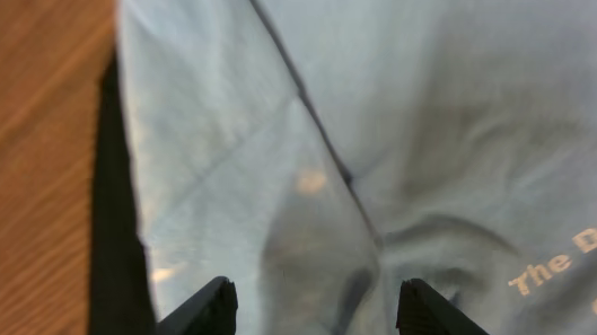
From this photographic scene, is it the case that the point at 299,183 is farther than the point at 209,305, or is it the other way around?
the point at 299,183

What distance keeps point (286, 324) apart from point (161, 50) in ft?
0.381

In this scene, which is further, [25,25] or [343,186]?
[25,25]

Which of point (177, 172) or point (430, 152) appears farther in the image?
point (177, 172)

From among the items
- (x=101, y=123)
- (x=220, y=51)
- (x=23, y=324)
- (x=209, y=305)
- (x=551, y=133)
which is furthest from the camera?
(x=23, y=324)

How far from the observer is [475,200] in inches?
4.67

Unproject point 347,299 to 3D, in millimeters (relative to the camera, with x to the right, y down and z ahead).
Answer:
(18, 50, 137)

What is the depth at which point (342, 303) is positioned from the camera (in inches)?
5.43

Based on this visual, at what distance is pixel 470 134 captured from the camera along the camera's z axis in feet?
0.376

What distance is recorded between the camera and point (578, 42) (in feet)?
0.333

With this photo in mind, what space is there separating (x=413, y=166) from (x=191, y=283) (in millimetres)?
105

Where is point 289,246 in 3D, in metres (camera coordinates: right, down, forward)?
(-0.003, 0.030, 0.140)

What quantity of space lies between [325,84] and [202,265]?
91mm

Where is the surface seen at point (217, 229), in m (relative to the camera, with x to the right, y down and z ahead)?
(-0.032, 0.025, 0.150)

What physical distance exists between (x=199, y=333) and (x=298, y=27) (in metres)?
0.093

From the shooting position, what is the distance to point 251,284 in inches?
5.84

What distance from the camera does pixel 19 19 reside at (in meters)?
0.160

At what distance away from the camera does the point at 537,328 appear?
11.8 cm

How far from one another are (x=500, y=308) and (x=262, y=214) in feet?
0.294

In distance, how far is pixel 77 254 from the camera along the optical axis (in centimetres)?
17.7

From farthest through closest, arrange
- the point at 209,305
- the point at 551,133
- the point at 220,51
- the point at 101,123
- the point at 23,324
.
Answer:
1. the point at 23,324
2. the point at 101,123
3. the point at 220,51
4. the point at 551,133
5. the point at 209,305

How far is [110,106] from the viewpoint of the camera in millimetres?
157

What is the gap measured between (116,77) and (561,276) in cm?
18.0
